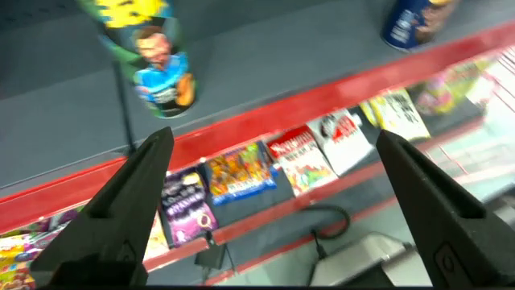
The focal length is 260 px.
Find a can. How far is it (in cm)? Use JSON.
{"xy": [137, 22], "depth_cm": 19.8}
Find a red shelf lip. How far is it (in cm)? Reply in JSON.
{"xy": [231, 232], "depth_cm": 64.8}
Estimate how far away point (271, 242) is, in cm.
100.2
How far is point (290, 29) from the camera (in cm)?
36.5
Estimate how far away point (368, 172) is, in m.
0.73
